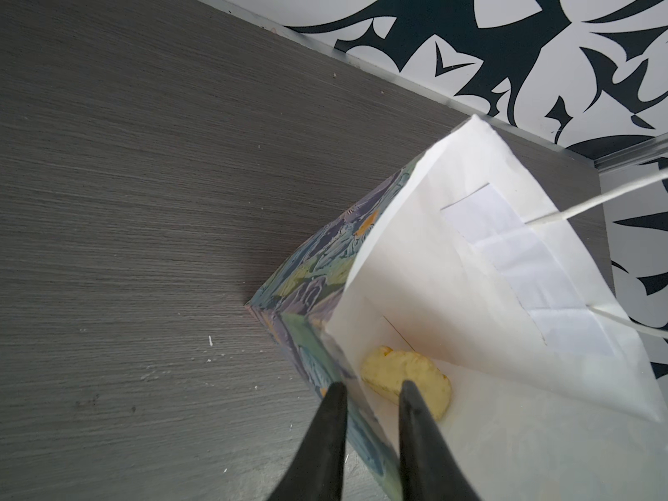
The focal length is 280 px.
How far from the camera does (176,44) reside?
329 millimetres

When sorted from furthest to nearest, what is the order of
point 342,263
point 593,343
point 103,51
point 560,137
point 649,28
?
point 560,137, point 649,28, point 103,51, point 593,343, point 342,263

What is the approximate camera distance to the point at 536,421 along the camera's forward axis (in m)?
0.19

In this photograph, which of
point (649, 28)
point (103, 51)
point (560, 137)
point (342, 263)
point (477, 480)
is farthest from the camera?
point (560, 137)

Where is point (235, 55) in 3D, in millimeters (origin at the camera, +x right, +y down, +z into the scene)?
(-119, -225, 352)

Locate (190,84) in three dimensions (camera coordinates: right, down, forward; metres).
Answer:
(-0.159, -0.175, 0.328)

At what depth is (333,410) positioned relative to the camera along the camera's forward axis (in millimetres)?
80

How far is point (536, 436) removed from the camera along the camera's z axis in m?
0.18

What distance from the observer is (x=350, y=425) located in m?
0.12

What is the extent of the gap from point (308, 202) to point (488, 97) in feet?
1.24

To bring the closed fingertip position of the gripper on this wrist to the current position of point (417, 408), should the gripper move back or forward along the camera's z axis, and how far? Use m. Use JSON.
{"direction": "back", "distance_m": 0.018}

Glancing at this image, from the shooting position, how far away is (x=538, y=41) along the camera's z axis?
36.2 cm

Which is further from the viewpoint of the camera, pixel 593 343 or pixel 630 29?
pixel 630 29

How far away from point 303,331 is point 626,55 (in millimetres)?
602

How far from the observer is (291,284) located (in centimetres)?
17.8

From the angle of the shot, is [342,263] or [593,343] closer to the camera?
[342,263]

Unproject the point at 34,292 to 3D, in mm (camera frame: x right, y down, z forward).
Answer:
(-247, 33, 262)

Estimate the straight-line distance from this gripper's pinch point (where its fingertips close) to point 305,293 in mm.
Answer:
52

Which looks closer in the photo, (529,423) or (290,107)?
(529,423)

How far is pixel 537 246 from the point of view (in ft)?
0.48

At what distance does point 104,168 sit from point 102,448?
23.4cm

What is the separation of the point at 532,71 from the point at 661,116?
33.5 cm

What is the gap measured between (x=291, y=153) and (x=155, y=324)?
0.746 feet

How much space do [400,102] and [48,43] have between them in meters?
0.41

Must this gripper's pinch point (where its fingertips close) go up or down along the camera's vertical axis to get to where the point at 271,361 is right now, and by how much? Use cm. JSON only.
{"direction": "down", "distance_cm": 6.5}

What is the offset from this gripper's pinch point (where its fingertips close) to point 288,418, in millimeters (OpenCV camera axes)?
(-58, 124, 221)

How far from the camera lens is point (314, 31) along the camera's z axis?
0.39m
